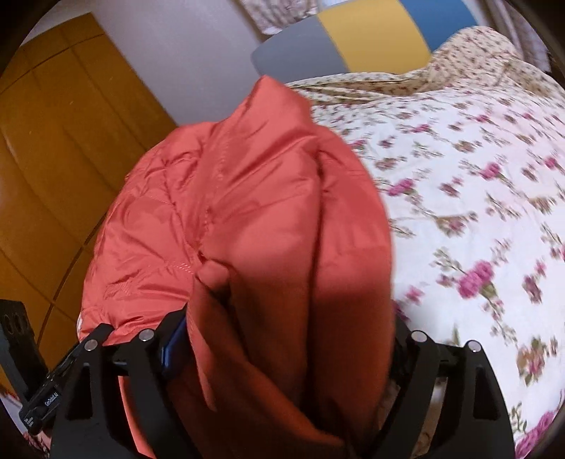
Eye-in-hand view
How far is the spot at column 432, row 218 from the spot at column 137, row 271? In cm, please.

22.7 centimetres

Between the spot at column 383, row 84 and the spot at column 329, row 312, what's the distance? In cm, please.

88.0 centimetres

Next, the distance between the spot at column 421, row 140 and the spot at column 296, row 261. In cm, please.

23.2 centimetres

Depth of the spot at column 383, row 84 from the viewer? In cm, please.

60.3 centimetres

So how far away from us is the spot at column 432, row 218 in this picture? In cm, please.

13.4 centimetres

